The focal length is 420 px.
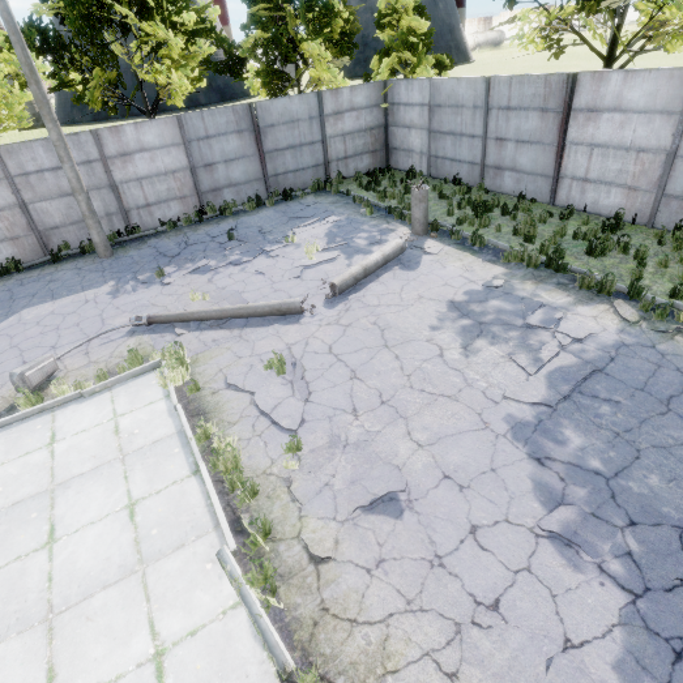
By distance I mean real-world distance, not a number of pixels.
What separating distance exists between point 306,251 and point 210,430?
693 centimetres

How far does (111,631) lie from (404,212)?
43.2ft

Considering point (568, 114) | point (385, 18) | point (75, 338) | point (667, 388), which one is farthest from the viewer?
point (385, 18)

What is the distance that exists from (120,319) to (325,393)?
6076mm

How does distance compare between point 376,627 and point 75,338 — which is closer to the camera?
point 376,627

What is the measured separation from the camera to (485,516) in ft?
17.3

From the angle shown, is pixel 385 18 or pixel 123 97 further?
pixel 123 97

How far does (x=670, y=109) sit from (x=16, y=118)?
20.4 m

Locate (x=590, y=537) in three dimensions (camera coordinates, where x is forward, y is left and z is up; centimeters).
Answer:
(497, -277, -217)

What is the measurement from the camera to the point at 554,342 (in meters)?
7.86

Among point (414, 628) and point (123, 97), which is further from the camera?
point (123, 97)

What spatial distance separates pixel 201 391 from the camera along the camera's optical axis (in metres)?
7.58

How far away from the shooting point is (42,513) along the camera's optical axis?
5.70 m

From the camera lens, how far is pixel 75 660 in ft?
14.1

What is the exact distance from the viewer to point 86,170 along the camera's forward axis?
1357cm

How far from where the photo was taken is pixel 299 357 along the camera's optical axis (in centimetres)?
818

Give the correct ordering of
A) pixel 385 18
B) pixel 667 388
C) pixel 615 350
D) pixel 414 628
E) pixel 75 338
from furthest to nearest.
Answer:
1. pixel 385 18
2. pixel 75 338
3. pixel 615 350
4. pixel 667 388
5. pixel 414 628

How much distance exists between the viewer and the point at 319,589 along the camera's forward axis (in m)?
4.71

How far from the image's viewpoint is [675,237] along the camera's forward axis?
35.1ft

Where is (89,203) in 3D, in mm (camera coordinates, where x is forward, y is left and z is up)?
(12618, 8030, 4422)

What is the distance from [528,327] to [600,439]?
9.26 ft

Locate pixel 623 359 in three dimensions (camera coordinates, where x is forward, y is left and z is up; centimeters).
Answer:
(740, -475, -28)

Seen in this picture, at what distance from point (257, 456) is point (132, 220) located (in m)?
12.7
